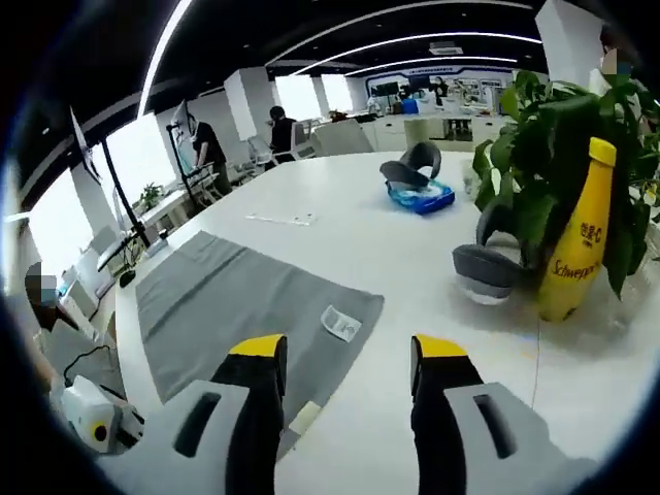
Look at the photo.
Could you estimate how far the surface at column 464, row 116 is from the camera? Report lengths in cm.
Depth: 193.3cm.
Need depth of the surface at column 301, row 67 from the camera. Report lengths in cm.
442.3cm, roughly.
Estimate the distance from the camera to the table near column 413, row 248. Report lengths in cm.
34.8cm from the camera.
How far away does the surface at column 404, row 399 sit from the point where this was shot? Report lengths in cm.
16.2cm.
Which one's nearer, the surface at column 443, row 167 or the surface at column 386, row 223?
The surface at column 386, row 223 is closest.
